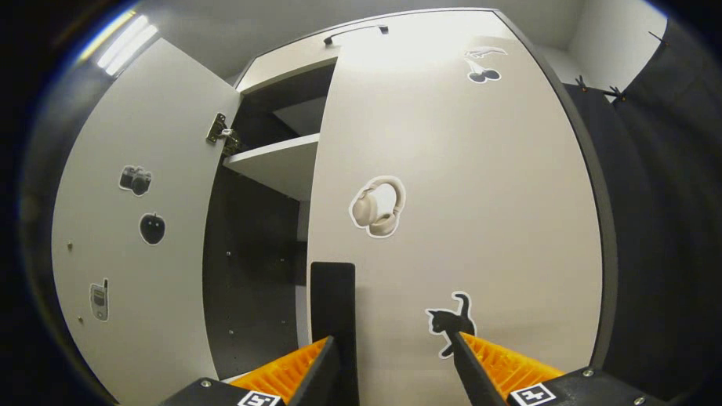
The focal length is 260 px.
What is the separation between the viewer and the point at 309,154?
36.6 centimetres

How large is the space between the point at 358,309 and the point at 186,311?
29.3 cm

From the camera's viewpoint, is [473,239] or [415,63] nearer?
[473,239]

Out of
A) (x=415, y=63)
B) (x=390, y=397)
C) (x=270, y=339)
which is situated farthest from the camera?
(x=270, y=339)

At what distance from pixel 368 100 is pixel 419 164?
112 mm

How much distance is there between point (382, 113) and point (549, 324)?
269 millimetres

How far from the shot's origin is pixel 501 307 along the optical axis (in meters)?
0.15

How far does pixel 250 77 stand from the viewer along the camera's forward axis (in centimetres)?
41.9

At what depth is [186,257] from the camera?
0.30 metres

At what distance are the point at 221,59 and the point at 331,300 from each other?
2.64m

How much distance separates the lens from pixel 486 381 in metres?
0.07

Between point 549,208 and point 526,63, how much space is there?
0.690 feet

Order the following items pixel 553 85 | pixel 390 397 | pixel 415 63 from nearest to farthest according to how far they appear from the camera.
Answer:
pixel 390 397 < pixel 553 85 < pixel 415 63

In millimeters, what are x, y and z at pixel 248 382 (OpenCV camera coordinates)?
(-55, 89, 77)

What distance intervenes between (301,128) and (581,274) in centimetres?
60.9

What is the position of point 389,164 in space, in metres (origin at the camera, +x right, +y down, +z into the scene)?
(0.025, -0.039, 0.221)

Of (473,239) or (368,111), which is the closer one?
(473,239)

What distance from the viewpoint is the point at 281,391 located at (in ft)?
0.25

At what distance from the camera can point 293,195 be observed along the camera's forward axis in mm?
577

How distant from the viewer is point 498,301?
0.15 metres

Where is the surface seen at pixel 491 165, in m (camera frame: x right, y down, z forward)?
(0.108, -0.037, 0.187)

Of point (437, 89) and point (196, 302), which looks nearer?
point (437, 89)

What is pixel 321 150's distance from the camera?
0.25m
